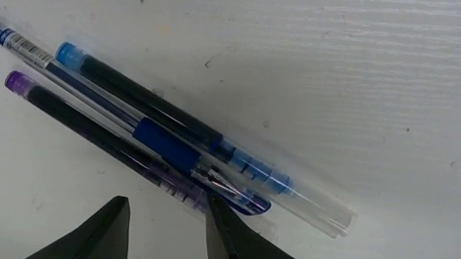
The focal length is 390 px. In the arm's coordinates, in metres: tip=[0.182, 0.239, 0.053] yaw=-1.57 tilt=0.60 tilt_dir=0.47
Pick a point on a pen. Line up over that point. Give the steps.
Pen: pixel (180, 154)
Going straight down, the gripper lands at: (185, 177)
Error right in the image ~ -0.001 m
Error up in the image ~ 0.011 m
Image right, in the arm's axes = (cos(yaw), sin(yaw)) = (cos(-1.57), sin(-1.57)) = (0.001, -1.000)
Image up, in the arm's axes = (-sin(yaw), cos(yaw)) = (1.000, 0.001)
Move = error right * image right + error up * image up = -0.001 * (0.001, -1.000) + 0.011 * (1.000, 0.001) = (0.011, 0.001) m
New position = tip + move = (0.182, 0.239) + (0.011, 0.001) = (0.193, 0.240) m
Distance to move = sqrt(0.011**2 + 0.001**2) = 0.011 m
Lined up already (within 0.02 m)? 0.011 < 0.02, so yes
